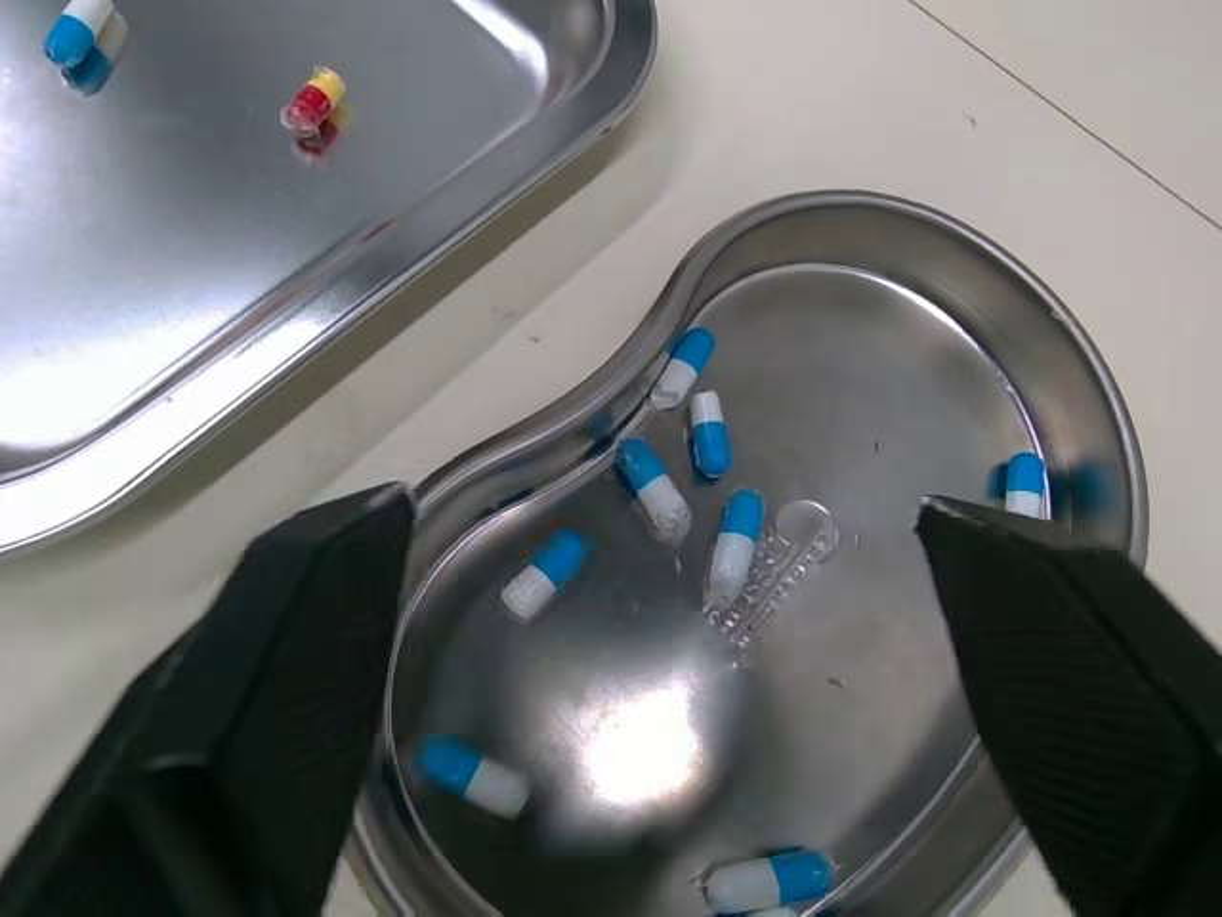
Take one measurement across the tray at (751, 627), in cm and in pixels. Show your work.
True size ~ 13.2 cm
Endpoints: (751, 211), (751, 854)
Size in pixels = 854 - 211 = 643 px
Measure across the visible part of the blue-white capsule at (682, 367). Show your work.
True size ~ 2.1 cm
Endpoints: (656, 408), (706, 331)
Size in pixels = sqrt((706 - 656)**2 + (408 - 331)**2) = 92 px
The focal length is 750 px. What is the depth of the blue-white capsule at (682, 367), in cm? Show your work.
Depth = focal length * true size / size in pixels = 750 * 2.1 / 92 = 17.1 cm
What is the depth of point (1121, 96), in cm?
23.4
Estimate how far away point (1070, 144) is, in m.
0.223
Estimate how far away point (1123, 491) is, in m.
0.166
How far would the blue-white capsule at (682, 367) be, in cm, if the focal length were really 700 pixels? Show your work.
Depth = focal length * true size / size in pixels = 700 * 2.1 / 92 = 16.0 cm
